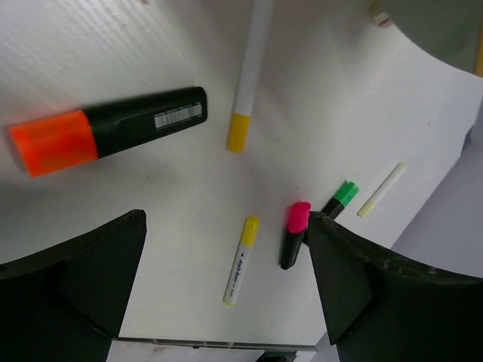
[INFO] the orange-capped highlighter seen at <63, 141> left-right relation to gripper: Left.
[INFO] the orange-capped highlighter seen at <63, 141> along-axis offset from the gripper tips: 0.9 inches.
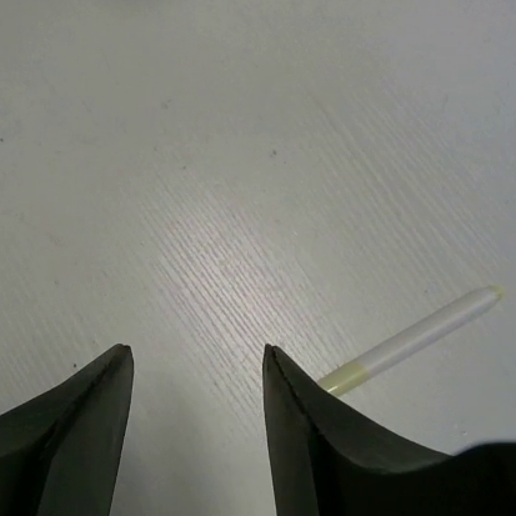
[INFO] the longer white pen seen at <469, 307> left-right relation to gripper: Right.
[INFO] the longer white pen seen at <469, 307> along-axis offset from the gripper tips: 3.6 inches.
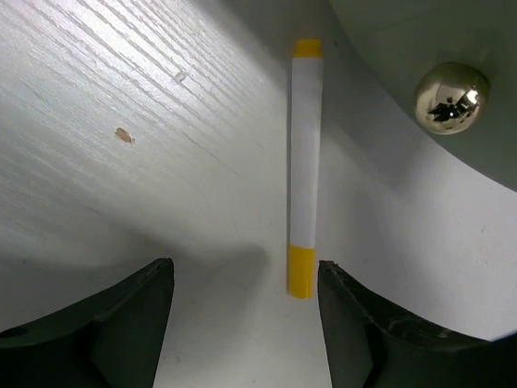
[INFO] the longer white pen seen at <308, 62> left-right relation to gripper: Right.
[INFO] the longer white pen along-axis offset from the gripper tips: 2.5 inches.
